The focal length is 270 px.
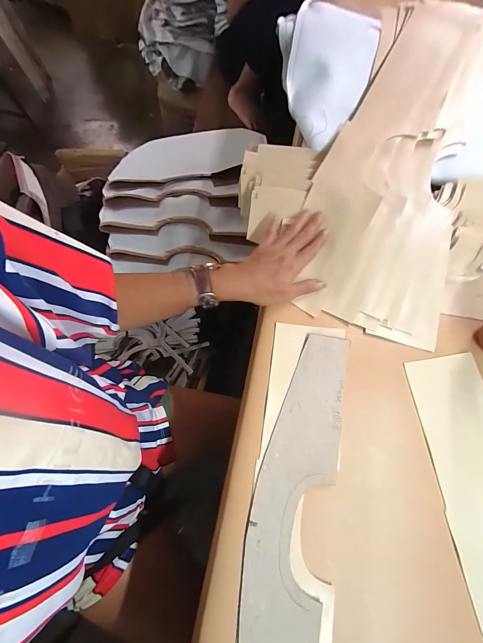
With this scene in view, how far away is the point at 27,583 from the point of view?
5.99 inches

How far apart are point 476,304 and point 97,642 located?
0.669 metres

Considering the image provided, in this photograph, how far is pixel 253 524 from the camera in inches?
10.19

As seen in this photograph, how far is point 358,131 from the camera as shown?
0.398 m

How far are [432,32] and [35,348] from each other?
60.7 centimetres

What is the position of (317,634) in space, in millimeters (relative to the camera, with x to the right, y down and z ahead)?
(70, 292, 222)

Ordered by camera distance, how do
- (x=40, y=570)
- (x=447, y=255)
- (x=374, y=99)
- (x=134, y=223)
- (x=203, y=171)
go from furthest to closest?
(x=203, y=171) > (x=134, y=223) > (x=374, y=99) > (x=447, y=255) > (x=40, y=570)

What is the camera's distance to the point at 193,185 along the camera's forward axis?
0.768m

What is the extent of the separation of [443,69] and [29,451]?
0.623 metres

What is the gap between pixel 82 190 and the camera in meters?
0.835

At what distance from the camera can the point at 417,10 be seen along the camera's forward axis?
420 mm

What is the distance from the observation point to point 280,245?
36.5cm

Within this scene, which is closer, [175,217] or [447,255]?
[447,255]

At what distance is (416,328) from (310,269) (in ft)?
0.519

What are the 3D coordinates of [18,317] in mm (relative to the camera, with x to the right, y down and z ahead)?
(-140, -1, 167)

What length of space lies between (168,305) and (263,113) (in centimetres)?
83.3

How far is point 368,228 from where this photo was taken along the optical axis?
1.186 feet

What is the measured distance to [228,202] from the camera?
717mm

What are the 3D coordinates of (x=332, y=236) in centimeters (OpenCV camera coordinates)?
(11.8, -10.7, 37.2)

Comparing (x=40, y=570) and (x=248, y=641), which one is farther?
(x=248, y=641)

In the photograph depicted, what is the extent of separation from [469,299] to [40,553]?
522 mm

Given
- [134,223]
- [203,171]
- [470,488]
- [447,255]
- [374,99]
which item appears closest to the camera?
[470,488]

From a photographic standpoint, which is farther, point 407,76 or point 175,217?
point 175,217
